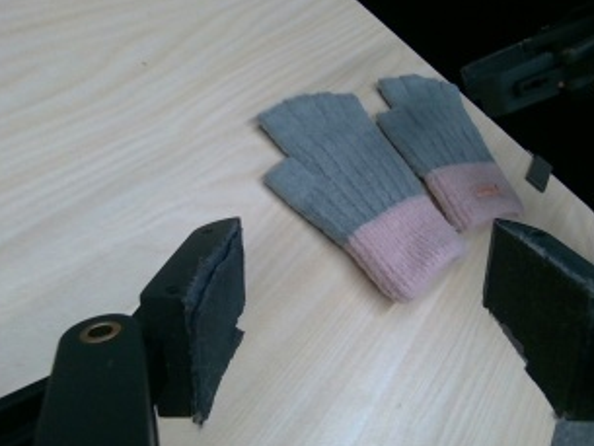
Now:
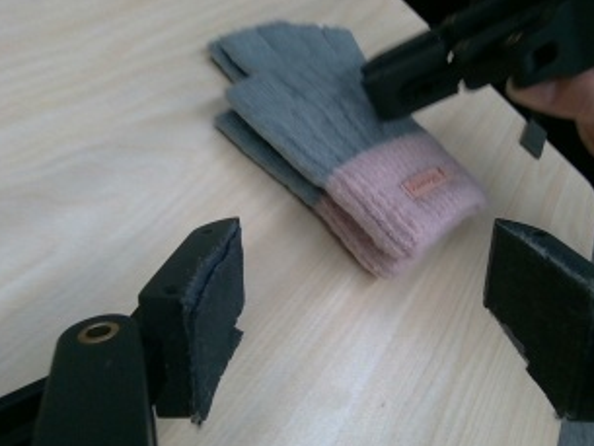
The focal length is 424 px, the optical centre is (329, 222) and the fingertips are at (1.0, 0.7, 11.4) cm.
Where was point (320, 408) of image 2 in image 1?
[349, 406]
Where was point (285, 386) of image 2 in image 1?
[322, 389]
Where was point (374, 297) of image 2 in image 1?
[393, 318]
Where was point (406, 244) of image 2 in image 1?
[419, 272]
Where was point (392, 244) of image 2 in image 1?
[407, 273]
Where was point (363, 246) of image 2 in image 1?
[383, 276]
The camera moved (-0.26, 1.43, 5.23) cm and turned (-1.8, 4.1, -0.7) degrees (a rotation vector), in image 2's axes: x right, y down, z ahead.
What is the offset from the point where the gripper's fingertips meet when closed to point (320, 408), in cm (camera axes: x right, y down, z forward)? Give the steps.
Match in image 1: (349, 406)
Lens distortion: small, but the point shifts too little to triangulate reliably
Depth by eye ~ 16.7 cm
Right of the camera = (x - centre x) * depth / focal length = (320 - 329) * 16.7 / 424 = -0.4 cm
Down from the camera = (y - centre y) * depth / focal length = (408 - 222) * 16.7 / 424 = 7.3 cm
Offset = (right, down, depth) - fingertips = (-0.4, 7.3, 16.7) - (1.0, 0.7, 11.4) = (-1.4, 6.6, 5.3) cm
Would closing now pinch that exact spot? no
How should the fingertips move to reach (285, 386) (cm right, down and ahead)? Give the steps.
Match in image 1: (322, 389)
Lens distortion: small
Corrected for the turn = (322, 389) rotated by (1.8, -4.1, 0.7) degrees = (290, 374)
Shift in y = 374 - 386 = -12 px
Pixels from centre = 374 - 222 = 152 px
Depth = (focal length * move down - pixels from centre * move ahead) / shift = (424 * 1.43 - 152 * 5.23) / (-12) = (606.32 - 794.96) / (-12) = -188.64 / (-12) = 15.7 cm
Right of the camera = (x - centre x) * depth / focal length = (285 - 329) * 15.7 / 424 = -1.6 cm
Down from the camera = (y - centre y) * depth / focal length = (386 - 222) * 15.7 / 424 = 6.1 cm
Offset = (right, down, depth) - fingertips = (-1.6, 6.1, 15.7) - (1.0, 0.7, 11.4) = (-2.6, 5.4, 4.3) cm
Would closing now pinch that exact spot? no
